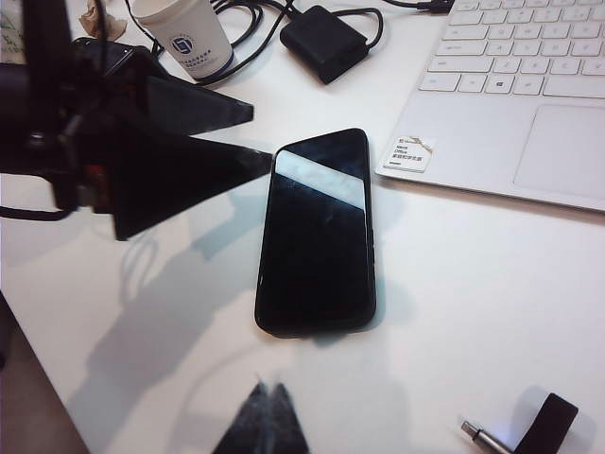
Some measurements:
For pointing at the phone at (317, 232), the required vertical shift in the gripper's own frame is down.
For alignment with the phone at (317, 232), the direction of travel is right.
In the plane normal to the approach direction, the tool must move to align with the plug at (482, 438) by 90 mm to the right and 111 mm down.
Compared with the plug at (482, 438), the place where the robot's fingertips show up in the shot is higher.
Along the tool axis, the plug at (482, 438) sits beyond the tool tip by 62 mm.
